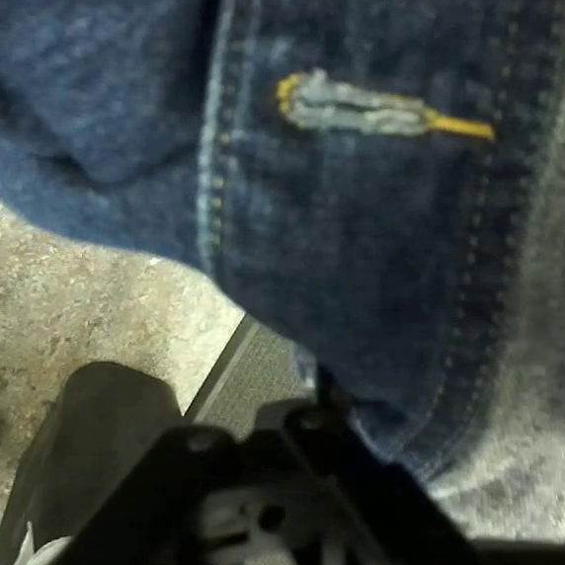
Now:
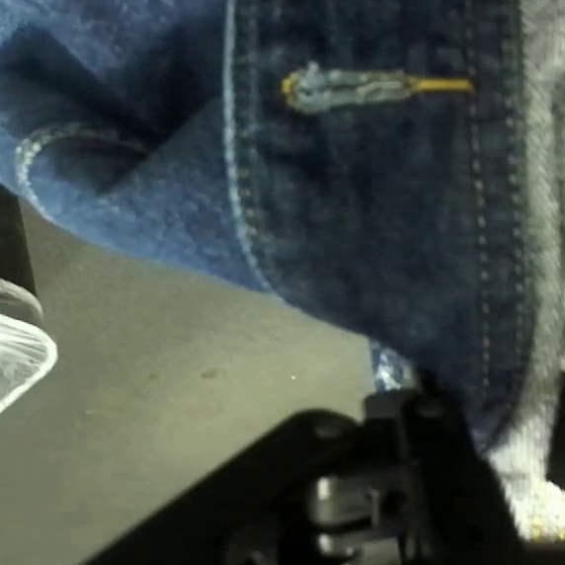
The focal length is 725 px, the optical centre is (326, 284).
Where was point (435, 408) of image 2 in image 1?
on the gripper
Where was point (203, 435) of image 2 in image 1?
out of view
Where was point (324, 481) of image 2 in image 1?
on the gripper
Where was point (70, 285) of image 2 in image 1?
hidden
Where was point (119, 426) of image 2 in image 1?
out of view
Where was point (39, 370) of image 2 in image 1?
out of view
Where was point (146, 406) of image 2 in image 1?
out of view
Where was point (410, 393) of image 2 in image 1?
on the gripper
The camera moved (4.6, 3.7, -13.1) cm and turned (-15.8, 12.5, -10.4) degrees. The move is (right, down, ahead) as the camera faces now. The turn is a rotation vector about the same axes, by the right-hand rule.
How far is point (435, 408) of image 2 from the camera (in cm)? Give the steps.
Match in image 1: it moves with the camera, so can't triangulate
Depth ~ 12.6 cm
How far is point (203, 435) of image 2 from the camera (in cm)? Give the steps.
Match in image 1: out of view, so can't triangulate
Depth ~ 227.3 cm
